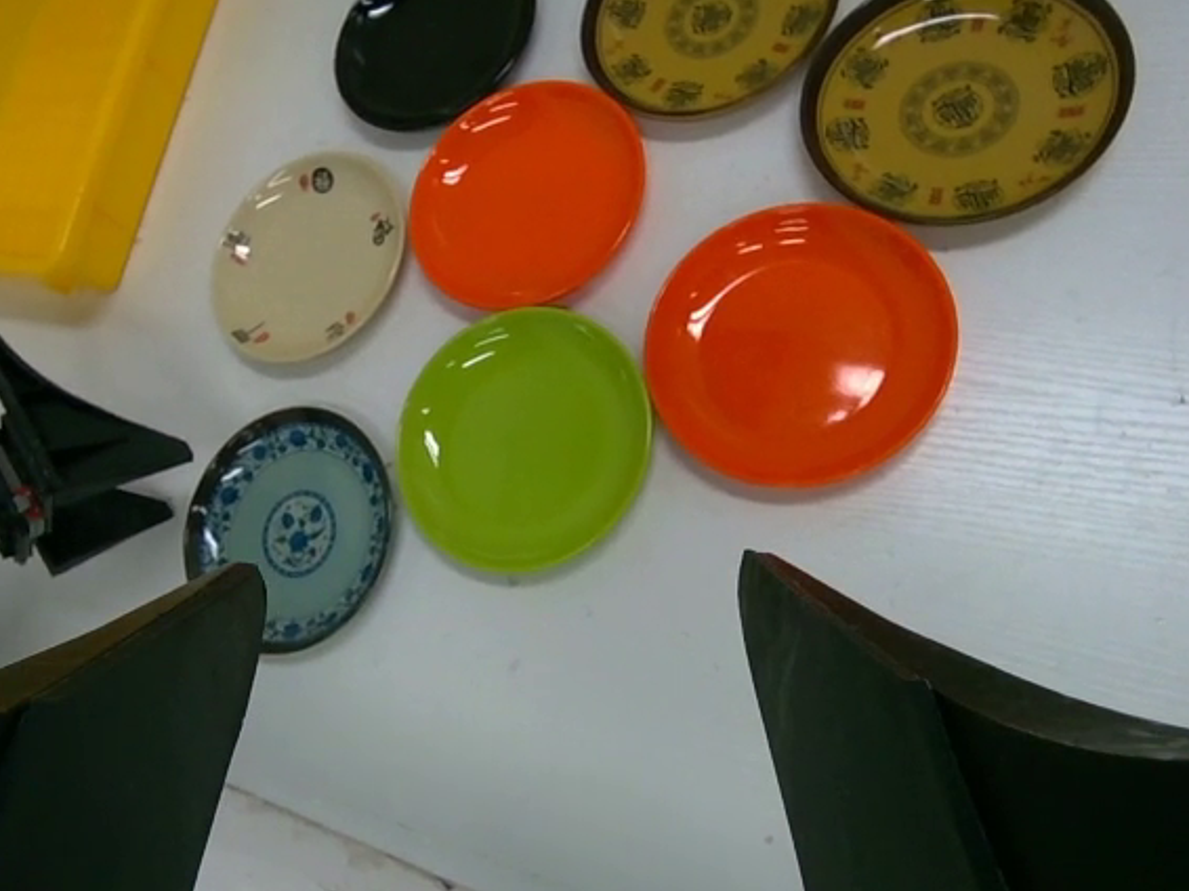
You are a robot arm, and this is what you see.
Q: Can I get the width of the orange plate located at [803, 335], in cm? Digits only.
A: 14.8
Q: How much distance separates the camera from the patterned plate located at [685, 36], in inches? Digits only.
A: 19.3
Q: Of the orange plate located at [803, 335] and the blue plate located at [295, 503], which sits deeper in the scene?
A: blue plate
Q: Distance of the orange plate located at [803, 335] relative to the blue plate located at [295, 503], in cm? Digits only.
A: 31.2
